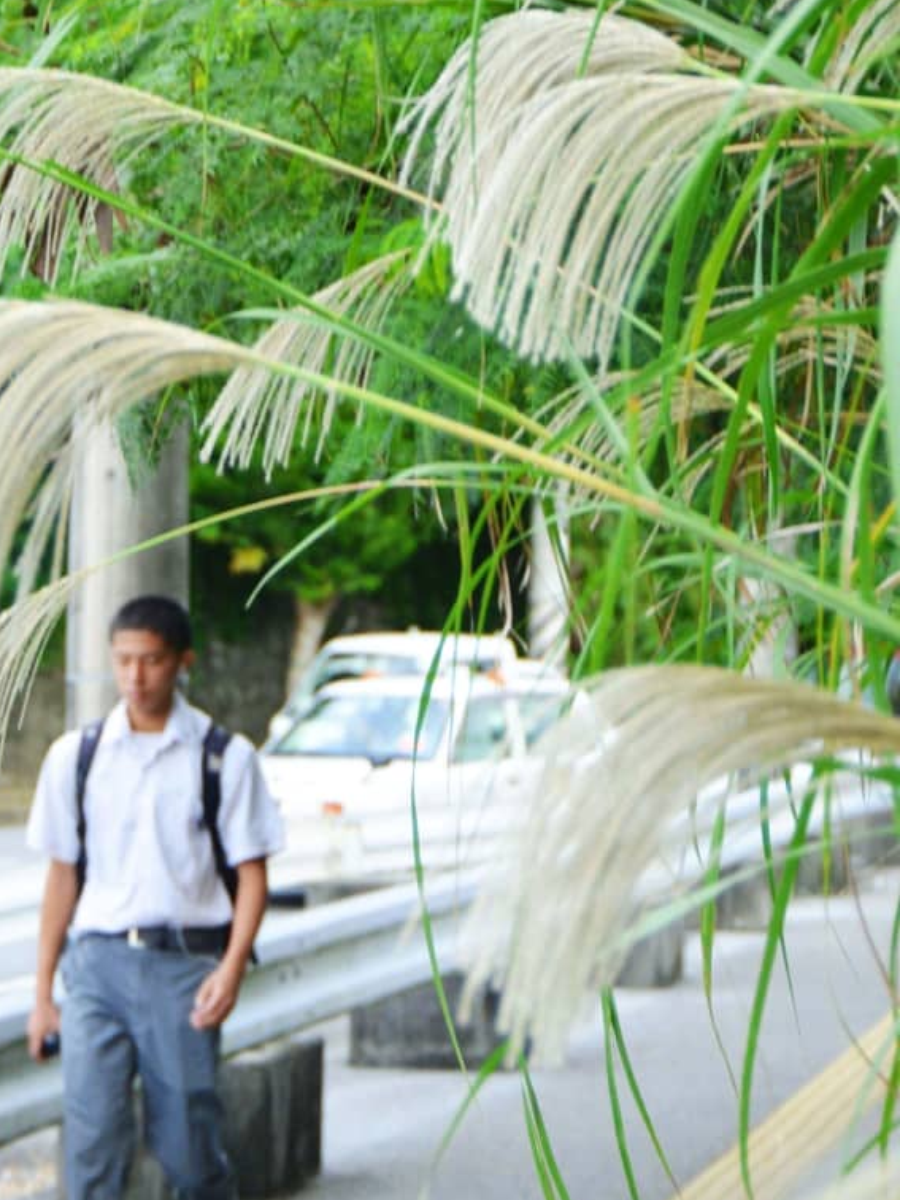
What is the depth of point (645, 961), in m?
23.719
